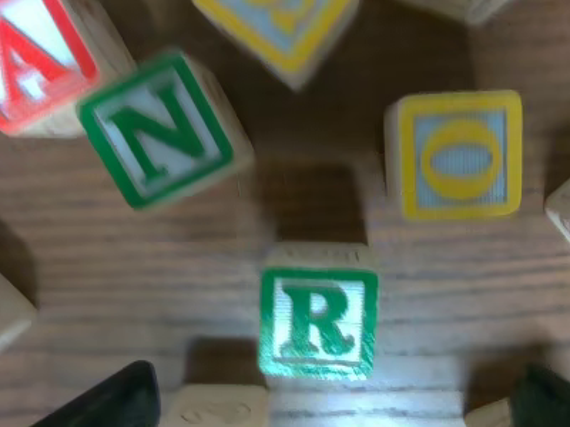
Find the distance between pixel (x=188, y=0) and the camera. 13.7 centimeters
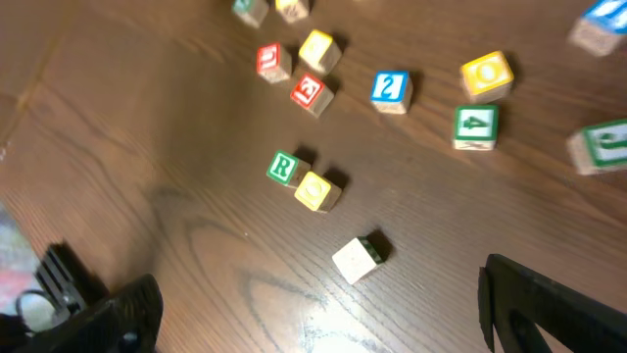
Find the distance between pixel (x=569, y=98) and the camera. 25.6 centimeters
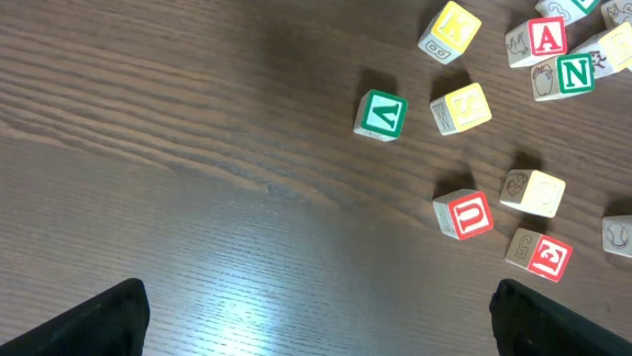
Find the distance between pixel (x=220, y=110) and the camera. 28.4 centimeters
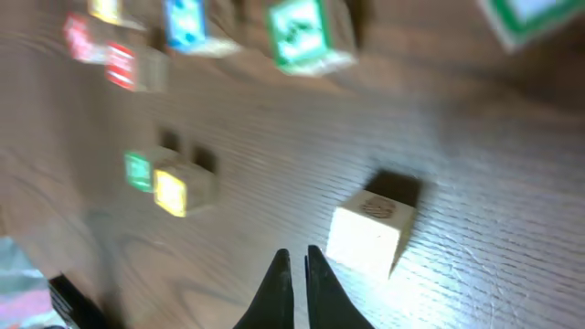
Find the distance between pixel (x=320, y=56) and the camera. 13.5 centimeters
